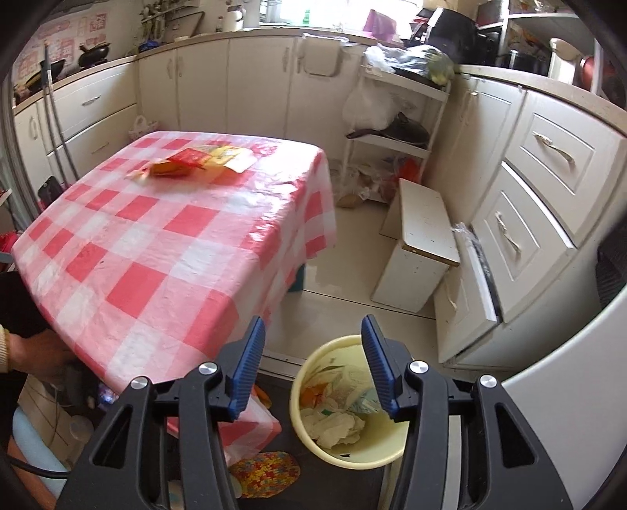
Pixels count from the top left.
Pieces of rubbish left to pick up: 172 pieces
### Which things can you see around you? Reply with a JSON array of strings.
["table with checked tablecloth", "red and yellow packaging", "plastic bin", "white cabinets", "drawers", "shelf unit", "plastic bags", "pans", "person's hand"]

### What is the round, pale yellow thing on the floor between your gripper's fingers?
It is a plastic bin with some rubbish in it.

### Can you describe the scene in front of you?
I'm in a kitchen with white cabinets and drawers along the walls, and a table under a red-and-white checked cloth on the left. Red and yellow packaging lies on the table, and an open bin with rubbish in it stands on the floor in front of me. A small shelf unit holding bags and a dark pan stands in the far corner, and a person's hand shows at the left edge.

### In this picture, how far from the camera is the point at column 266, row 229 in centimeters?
26.5 cm

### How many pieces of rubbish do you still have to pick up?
172 pieces

